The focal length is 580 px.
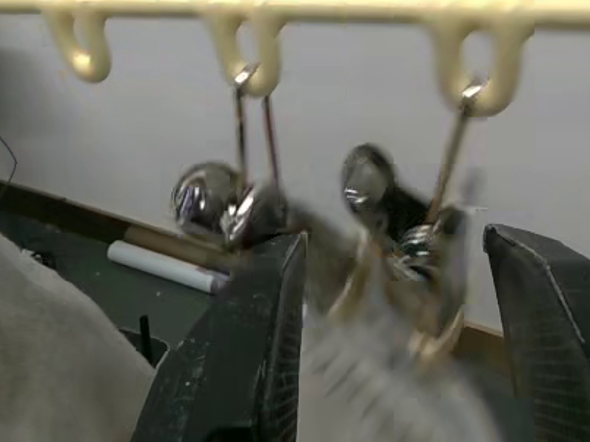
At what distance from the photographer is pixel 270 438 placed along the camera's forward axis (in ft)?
0.219

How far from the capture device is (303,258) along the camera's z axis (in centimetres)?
9.6

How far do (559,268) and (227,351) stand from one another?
0.047 metres

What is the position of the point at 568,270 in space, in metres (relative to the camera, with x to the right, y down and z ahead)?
(0.039, 0.007, 0.078)

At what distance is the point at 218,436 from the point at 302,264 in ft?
0.119

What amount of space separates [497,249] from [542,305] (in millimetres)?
23

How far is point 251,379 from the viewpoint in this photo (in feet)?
0.219

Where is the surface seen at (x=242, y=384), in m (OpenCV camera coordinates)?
(-0.006, 0.018, 0.066)

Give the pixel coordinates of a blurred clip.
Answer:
[391, 255]

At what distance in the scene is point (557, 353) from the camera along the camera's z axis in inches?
2.86

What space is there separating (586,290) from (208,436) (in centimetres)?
5.1

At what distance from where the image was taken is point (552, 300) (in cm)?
7.5

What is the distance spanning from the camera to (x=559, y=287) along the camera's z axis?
0.075 m

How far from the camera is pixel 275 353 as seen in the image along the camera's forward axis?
0.073m

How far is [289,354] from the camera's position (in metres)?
0.079
